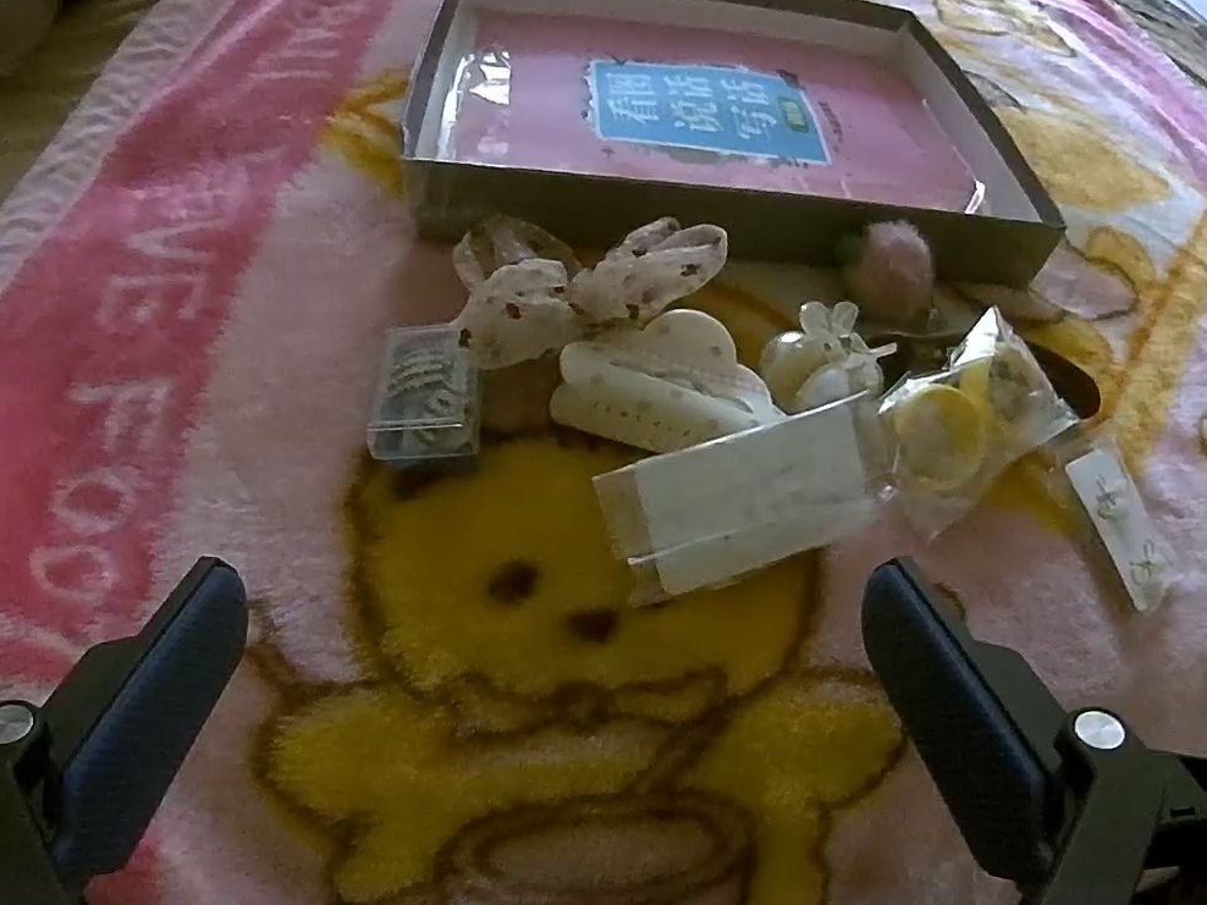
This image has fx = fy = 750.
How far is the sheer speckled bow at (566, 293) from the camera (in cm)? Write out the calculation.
True span ≈ 6.3 cm
Edges: (469, 293), (689, 293)
Span in pixels = 689 − 469 = 220 px
Depth = focal length × true span / span in pixels = 750 × 6.3 / 220 = 21.5 cm
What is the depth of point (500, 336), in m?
0.212
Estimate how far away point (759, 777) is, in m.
0.179
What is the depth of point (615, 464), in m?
0.237
